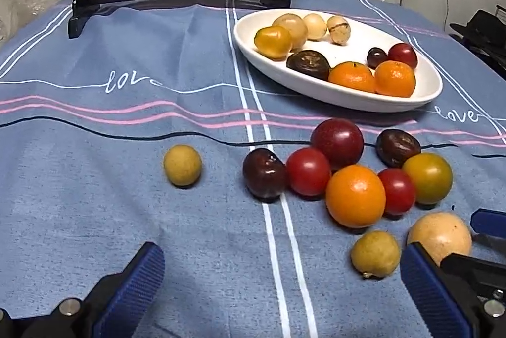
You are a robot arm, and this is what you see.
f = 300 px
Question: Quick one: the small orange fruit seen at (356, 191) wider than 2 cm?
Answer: Yep.

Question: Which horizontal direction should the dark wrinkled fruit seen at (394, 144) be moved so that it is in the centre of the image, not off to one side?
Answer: Left.

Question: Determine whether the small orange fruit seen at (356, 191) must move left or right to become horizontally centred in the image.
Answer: Left.

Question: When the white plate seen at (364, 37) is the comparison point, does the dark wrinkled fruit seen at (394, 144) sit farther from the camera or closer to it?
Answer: Closer.

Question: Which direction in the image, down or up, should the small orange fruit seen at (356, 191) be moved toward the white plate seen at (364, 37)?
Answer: Up.

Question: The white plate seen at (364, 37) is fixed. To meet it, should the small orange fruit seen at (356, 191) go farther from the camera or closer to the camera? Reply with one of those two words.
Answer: Farther.

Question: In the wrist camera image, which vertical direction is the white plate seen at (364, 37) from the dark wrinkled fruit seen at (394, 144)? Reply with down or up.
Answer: Up.

